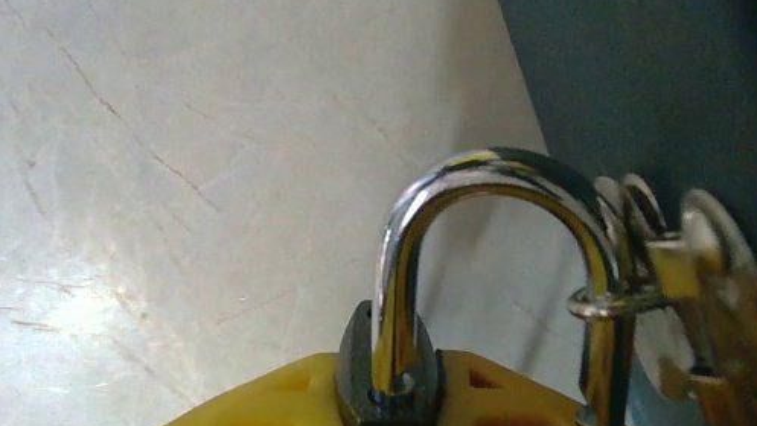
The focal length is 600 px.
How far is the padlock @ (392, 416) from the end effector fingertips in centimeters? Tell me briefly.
Close to 2.4 cm.
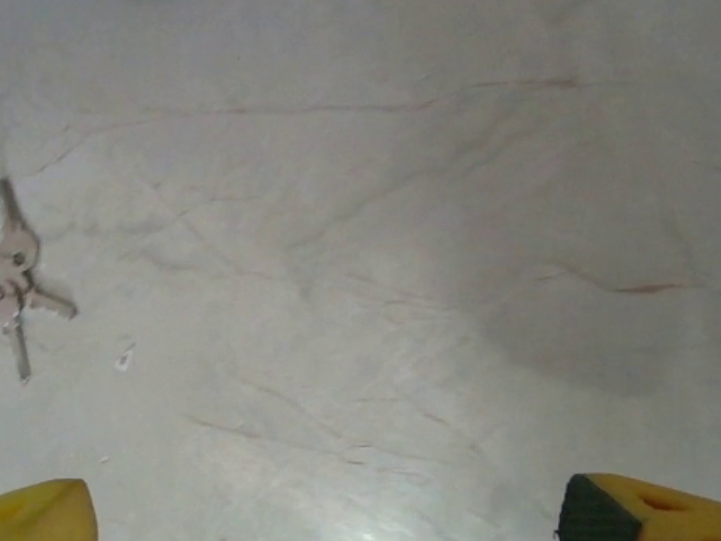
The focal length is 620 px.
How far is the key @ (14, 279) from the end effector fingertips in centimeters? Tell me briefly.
Close to 18.8 cm.
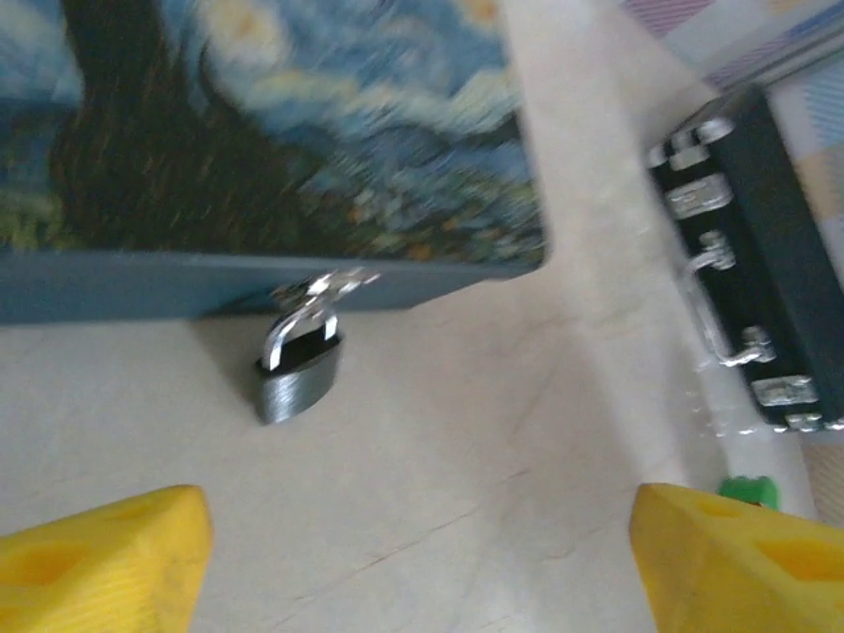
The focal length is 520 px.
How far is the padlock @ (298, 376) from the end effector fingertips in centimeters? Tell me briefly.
Close to 8.4 cm.
